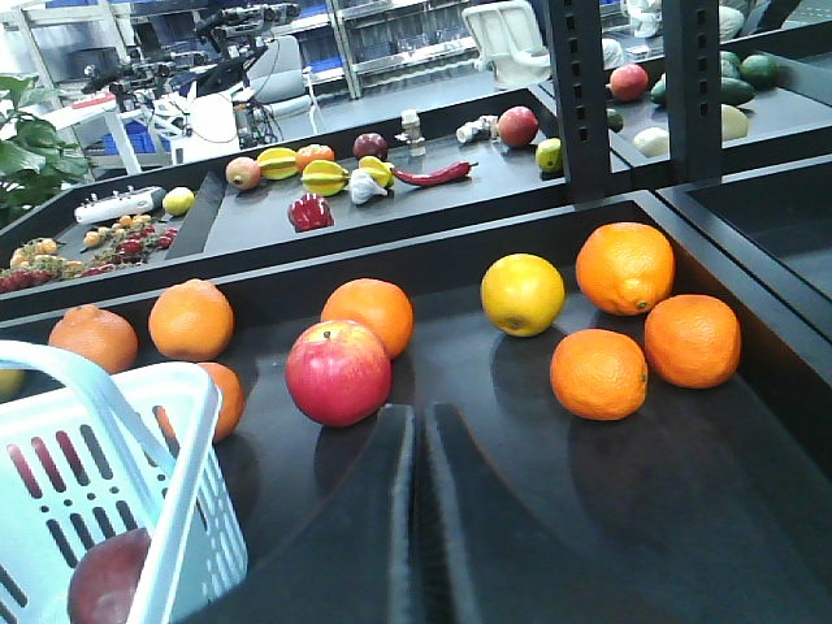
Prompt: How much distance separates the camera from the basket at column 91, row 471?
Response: It's 457 millimeters away.

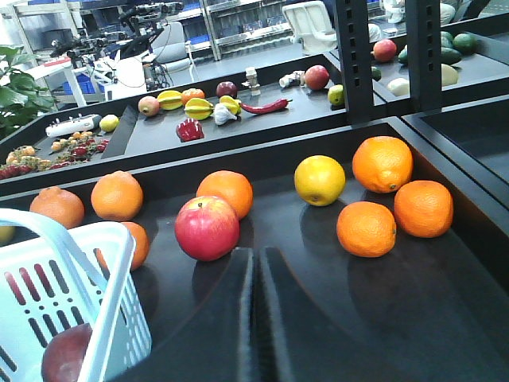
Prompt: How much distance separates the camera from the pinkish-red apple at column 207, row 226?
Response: It's 565 millimeters away.

